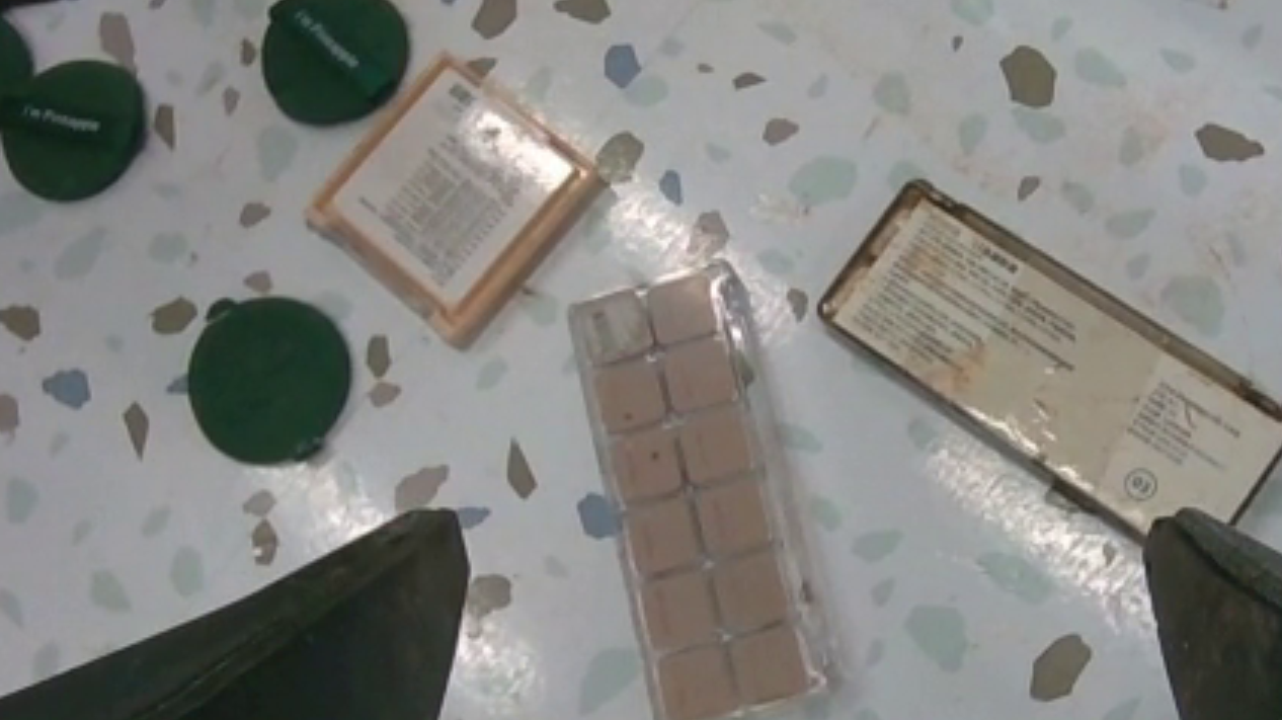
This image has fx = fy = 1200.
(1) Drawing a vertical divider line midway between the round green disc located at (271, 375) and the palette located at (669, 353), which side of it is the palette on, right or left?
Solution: right
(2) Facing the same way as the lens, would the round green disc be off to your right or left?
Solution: left
